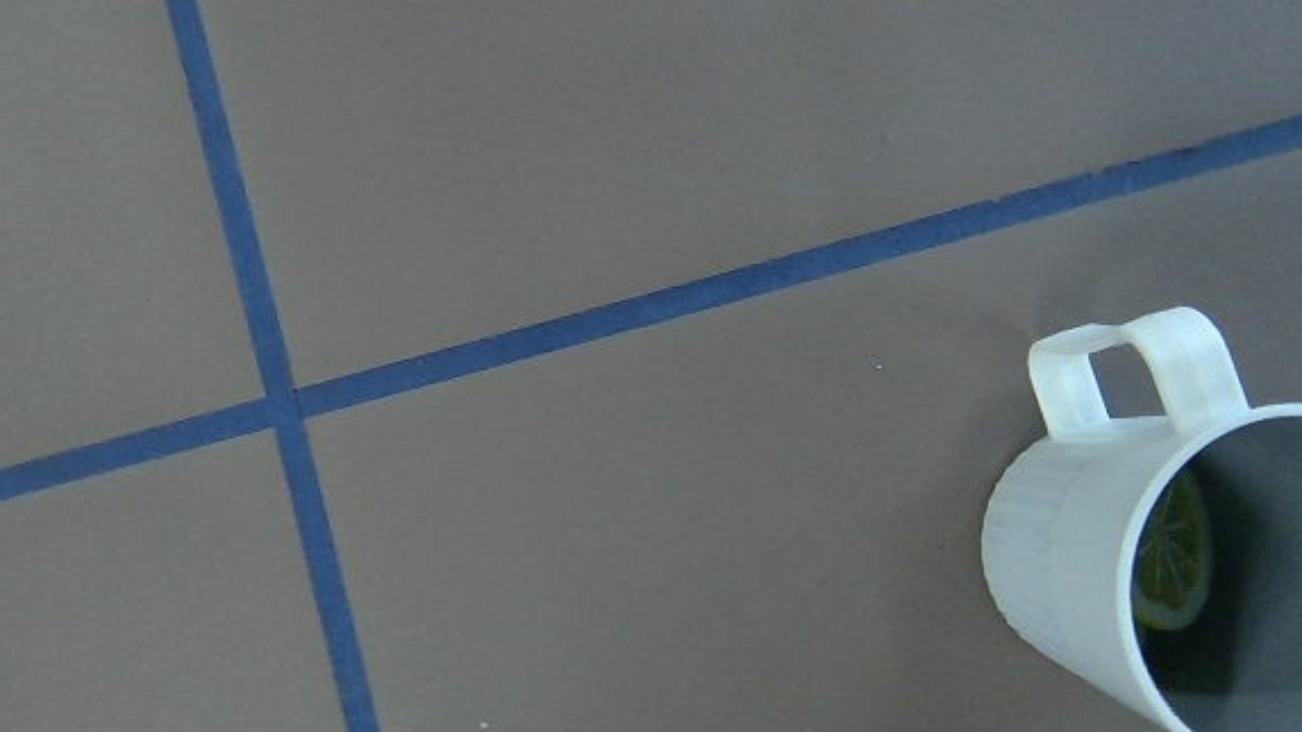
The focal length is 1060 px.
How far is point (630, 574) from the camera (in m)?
0.339
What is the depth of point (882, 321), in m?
0.340
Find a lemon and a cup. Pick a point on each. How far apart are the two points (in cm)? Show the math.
Lemon: pixel (1175, 542), depth ≈ 31.8 cm
Cup: pixel (1050, 508), depth ≈ 28.7 cm
Offset in the image plane ≈ 5.3 cm
Depth offset = 31.8 − 28.7 = 3.1 cm
Straight-line distance = √(offset in the image plane² + depth offset²) = √(5.3² + 3.1²) = 6.1 cm
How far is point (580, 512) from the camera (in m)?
0.340
